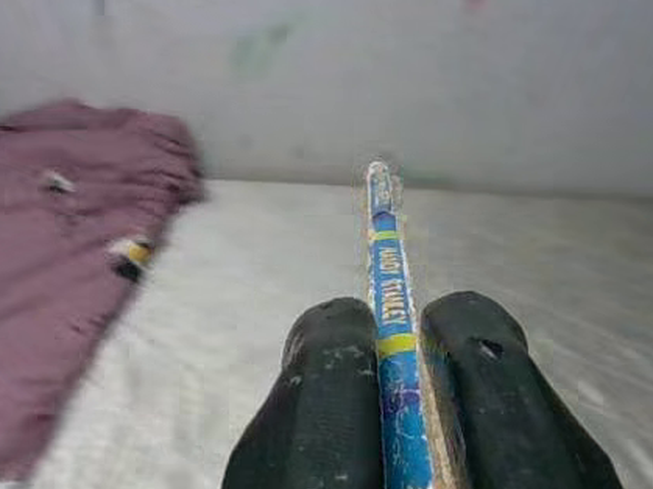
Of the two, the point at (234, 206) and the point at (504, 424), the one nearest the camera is the point at (504, 424).
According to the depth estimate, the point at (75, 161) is 117.2 cm from the camera.
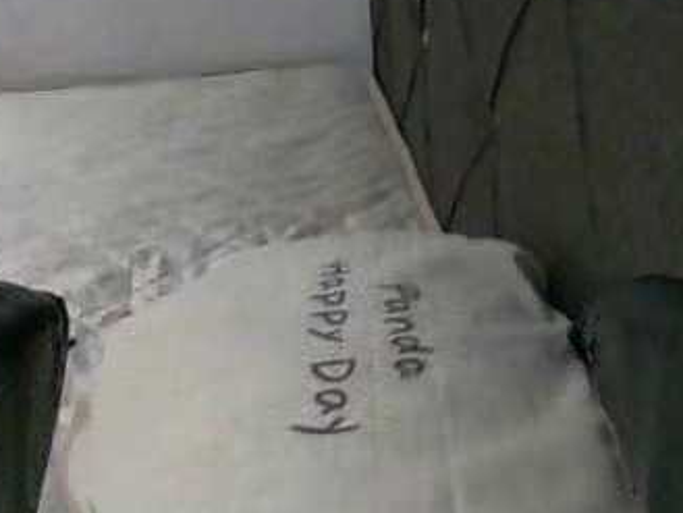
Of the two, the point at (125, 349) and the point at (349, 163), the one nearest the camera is the point at (125, 349).
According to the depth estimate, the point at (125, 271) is 83.0 cm from the camera.
